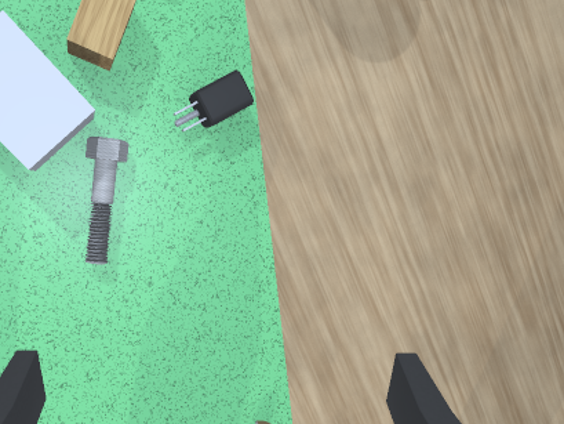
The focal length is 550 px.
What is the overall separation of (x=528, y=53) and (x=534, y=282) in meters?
0.202

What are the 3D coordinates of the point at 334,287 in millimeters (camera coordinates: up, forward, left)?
(-62, 454, -41)

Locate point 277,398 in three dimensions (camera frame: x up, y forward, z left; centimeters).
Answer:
(-15.0, 44.1, 0.4)

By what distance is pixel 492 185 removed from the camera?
50.3cm

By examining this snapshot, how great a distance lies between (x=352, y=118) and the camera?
1.480ft

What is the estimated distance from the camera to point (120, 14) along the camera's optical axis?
0.344m

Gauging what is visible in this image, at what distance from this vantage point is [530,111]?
1.678 feet

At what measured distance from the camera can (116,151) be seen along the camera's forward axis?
361mm

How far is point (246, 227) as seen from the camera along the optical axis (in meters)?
0.424

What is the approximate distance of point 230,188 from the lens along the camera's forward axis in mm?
418

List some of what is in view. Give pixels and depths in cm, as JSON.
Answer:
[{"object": "bolt", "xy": [102, 192], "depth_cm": 36.4}, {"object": "charger", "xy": [217, 101], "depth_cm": 37.9}, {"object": "block", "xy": [15, 91], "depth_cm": 31.1}]

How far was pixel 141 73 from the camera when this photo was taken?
0.389 metres
